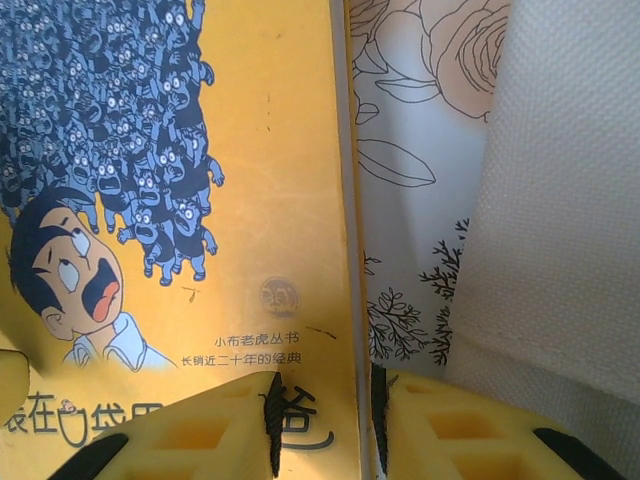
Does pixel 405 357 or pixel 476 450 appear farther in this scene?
pixel 405 357

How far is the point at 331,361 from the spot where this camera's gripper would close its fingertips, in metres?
0.013

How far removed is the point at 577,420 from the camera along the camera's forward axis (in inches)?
2.75

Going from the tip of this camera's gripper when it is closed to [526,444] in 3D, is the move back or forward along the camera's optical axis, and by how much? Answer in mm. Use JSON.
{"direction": "back", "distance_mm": 34}

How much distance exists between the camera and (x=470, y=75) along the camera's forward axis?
0.081 metres

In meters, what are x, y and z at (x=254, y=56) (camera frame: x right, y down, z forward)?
(-0.014, -0.036, 0.077)

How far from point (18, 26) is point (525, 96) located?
12.2cm

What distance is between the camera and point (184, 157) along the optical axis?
0.088m

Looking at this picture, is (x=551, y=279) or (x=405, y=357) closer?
(x=551, y=279)

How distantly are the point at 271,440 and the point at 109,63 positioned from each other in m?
0.093

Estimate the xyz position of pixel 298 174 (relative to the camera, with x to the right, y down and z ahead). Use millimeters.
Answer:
(-5, -13, 78)

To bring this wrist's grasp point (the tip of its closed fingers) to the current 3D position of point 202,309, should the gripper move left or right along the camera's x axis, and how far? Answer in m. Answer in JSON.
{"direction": "left", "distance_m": 0.030}

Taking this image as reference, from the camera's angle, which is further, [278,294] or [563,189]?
[278,294]

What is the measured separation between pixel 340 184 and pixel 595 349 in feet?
0.171

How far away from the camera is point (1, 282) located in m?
0.122

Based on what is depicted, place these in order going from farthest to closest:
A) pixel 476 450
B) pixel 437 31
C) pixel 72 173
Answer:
pixel 72 173, pixel 437 31, pixel 476 450

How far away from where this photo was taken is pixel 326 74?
0.240 ft

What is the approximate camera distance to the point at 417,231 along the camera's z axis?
0.296 ft

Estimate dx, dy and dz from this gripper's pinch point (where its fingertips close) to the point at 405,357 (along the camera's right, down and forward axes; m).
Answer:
(0.019, -0.006, 0.004)

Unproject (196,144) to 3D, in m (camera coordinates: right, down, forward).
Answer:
(-0.028, -0.021, 0.086)

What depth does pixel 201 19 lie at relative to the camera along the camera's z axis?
0.263 ft

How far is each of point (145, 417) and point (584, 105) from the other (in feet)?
0.299

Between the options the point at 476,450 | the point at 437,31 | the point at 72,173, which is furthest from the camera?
the point at 72,173

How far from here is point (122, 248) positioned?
0.102 m

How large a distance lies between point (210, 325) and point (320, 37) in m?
0.068

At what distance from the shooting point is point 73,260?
0.359ft

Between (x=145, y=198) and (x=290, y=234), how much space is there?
40mm
